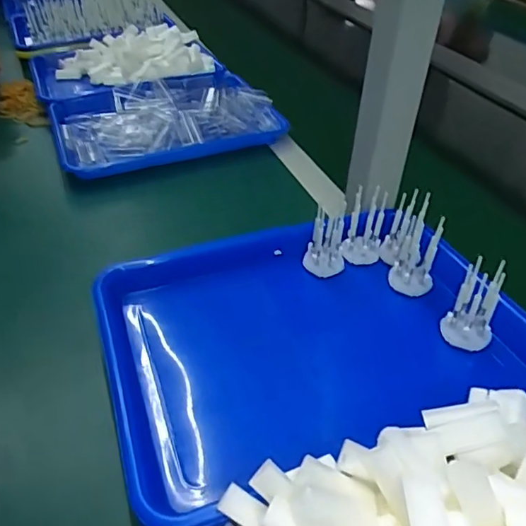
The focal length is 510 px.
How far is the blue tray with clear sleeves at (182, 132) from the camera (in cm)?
81.8
